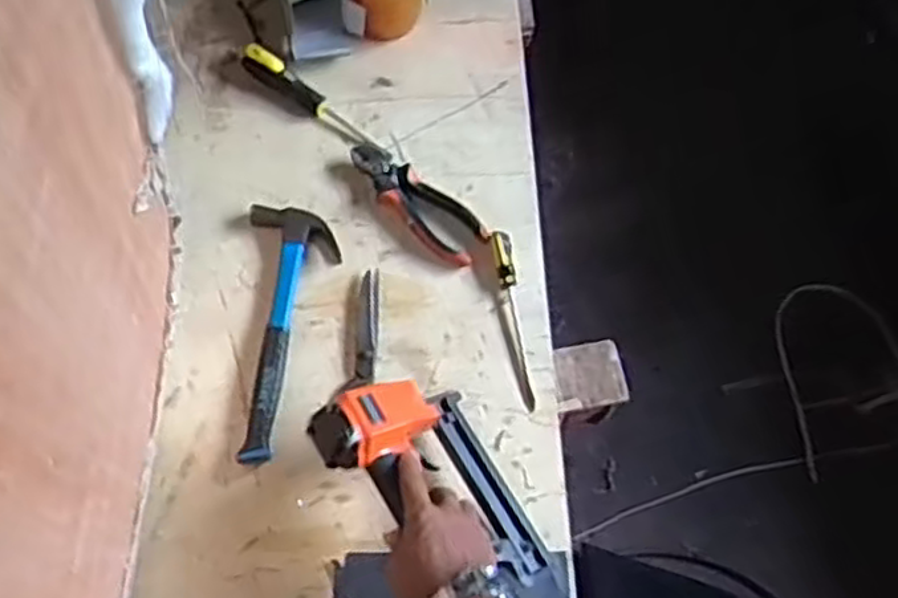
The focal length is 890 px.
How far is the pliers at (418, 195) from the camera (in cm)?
92.8
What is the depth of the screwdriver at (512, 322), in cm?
90.2
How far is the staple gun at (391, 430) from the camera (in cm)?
78.7
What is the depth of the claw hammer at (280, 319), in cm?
89.4
